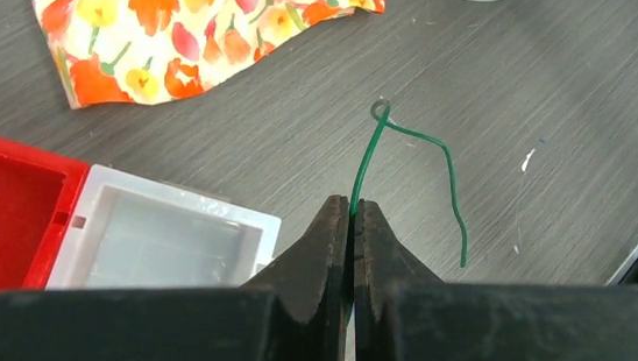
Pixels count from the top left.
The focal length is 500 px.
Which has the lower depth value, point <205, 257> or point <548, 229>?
point <205, 257>
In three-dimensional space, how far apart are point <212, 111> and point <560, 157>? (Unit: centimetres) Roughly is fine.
35
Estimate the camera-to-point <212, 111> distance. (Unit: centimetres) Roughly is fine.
41
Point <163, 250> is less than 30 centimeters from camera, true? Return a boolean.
false
